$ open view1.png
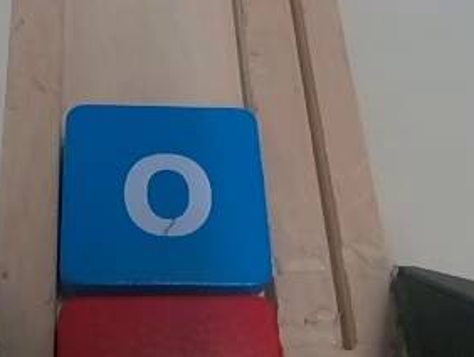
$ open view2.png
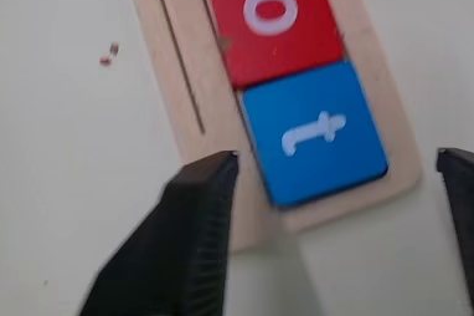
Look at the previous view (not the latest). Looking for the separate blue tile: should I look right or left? left
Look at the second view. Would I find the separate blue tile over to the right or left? right
